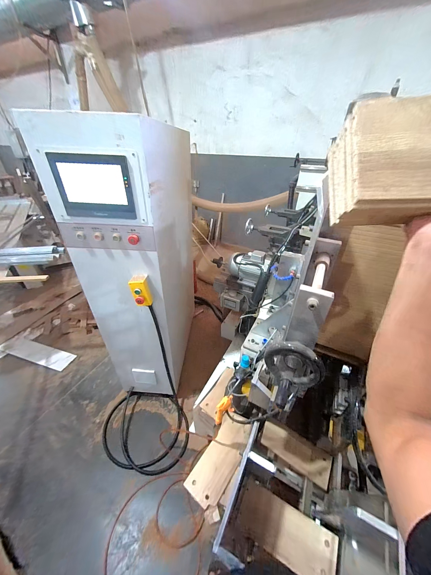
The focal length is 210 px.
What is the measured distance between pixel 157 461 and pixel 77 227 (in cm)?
133.3

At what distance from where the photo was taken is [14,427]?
1.29 metres

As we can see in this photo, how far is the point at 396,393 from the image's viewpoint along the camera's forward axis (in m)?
0.26

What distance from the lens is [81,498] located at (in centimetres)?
107.7

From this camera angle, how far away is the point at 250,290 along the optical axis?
1285 millimetres

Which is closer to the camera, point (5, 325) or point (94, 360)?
point (94, 360)

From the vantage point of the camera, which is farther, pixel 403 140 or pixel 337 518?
pixel 337 518

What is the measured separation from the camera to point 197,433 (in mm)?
1295

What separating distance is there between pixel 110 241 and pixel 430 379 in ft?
3.29

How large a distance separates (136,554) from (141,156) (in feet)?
5.52

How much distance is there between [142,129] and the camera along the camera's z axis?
2.157 ft

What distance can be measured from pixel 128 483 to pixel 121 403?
1.583 ft

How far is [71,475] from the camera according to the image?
1144mm

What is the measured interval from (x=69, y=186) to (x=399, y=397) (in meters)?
1.07

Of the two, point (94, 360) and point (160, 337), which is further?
point (94, 360)

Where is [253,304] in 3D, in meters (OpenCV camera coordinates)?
(0.205, 0.091, 1.107)

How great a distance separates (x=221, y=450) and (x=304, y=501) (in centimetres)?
36.2

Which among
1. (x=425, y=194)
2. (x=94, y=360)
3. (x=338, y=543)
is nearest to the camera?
(x=425, y=194)

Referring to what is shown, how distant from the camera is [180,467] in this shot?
1201mm

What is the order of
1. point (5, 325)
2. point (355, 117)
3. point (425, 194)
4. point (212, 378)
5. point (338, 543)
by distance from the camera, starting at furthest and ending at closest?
point (5, 325) → point (212, 378) → point (338, 543) → point (355, 117) → point (425, 194)

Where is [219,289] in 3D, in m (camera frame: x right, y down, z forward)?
(0.027, 0.010, 1.373)

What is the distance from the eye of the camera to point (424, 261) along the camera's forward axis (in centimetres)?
25.0

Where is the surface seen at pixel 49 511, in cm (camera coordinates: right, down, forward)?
(-83.3, 112.3, 103.4)
